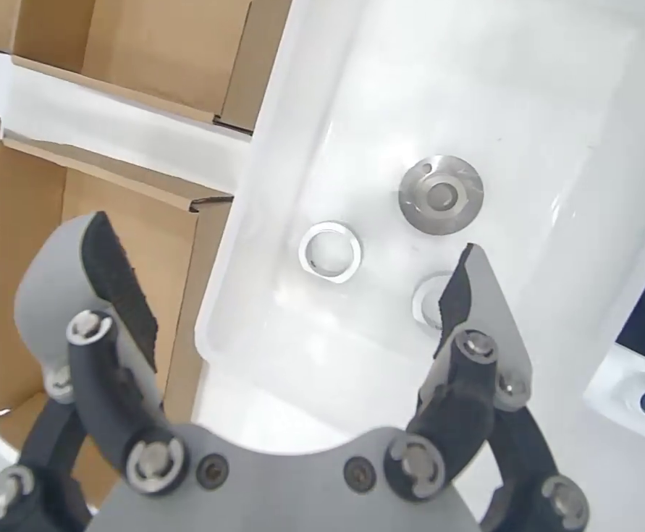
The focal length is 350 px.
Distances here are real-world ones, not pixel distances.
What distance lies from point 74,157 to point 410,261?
28.3 centimetres

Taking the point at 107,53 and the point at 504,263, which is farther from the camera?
the point at 107,53

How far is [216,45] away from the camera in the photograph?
26.2 centimetres

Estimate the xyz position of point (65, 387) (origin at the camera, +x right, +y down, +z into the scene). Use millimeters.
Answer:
(-58, 28, 73)

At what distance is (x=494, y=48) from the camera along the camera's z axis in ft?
0.74

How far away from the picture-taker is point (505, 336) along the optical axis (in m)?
0.10

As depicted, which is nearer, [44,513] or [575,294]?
[44,513]

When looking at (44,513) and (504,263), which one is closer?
(44,513)

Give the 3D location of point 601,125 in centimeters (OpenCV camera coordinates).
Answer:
(18.0, -9.0, 22.4)

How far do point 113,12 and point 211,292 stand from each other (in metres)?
0.29

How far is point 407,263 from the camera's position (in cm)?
27.2

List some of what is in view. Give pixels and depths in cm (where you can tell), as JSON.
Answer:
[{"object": "flange", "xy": [440, 195], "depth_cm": 23.5}, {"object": "ring", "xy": [331, 250]}]

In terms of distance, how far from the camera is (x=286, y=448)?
0.34 metres

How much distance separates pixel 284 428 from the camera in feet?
1.09

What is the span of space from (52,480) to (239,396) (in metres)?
0.28

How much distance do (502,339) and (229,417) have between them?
12.41 inches

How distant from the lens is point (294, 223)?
0.28 metres

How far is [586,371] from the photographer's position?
26.3 cm
